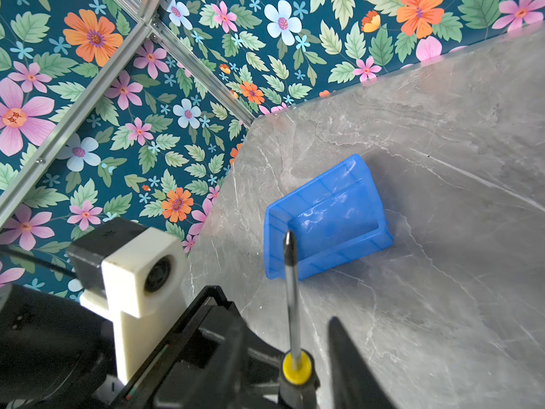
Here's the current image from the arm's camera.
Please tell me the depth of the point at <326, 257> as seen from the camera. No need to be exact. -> 32 cm.
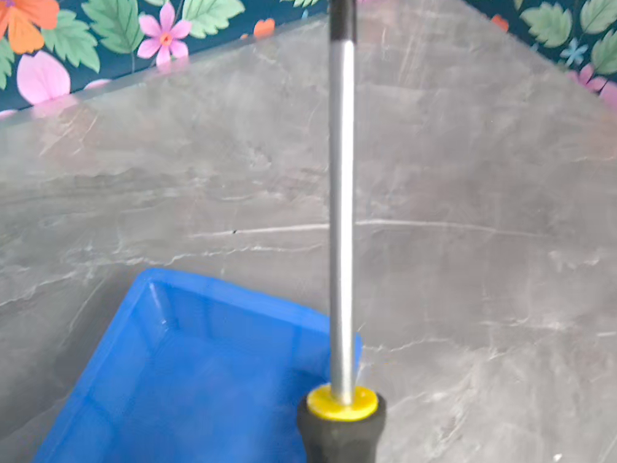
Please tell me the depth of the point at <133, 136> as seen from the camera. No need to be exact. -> 40 cm.
